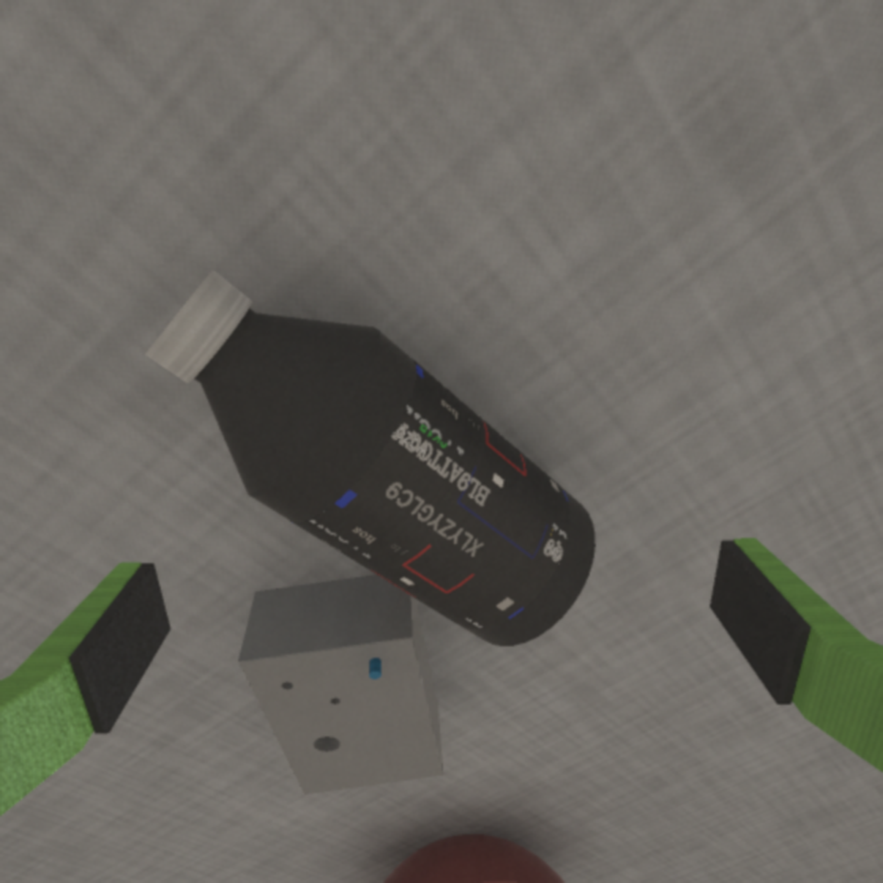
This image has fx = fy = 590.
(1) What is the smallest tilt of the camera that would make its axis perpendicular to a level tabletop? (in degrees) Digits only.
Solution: 34
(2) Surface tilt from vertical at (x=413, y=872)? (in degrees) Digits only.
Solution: 35
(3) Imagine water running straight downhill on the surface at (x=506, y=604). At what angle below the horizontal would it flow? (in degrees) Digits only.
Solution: 2
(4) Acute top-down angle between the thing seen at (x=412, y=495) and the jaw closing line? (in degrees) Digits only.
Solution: 47
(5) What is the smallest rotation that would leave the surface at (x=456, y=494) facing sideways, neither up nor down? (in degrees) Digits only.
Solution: 53
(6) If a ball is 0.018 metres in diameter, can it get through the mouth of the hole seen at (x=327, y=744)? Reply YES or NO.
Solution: NO
